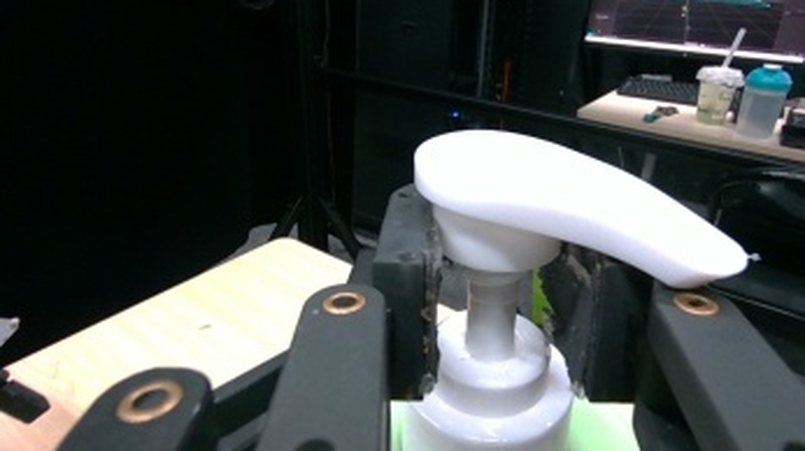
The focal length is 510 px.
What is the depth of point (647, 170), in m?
1.72
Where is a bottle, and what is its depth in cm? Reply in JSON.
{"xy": [768, 80], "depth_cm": 110.1}
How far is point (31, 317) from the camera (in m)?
1.27
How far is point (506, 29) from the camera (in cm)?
218.8
